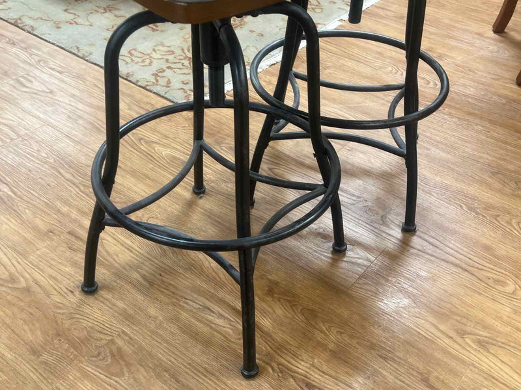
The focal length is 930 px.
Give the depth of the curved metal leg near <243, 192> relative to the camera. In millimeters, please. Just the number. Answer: 1489
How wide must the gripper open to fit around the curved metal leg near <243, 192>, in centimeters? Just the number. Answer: 2.1
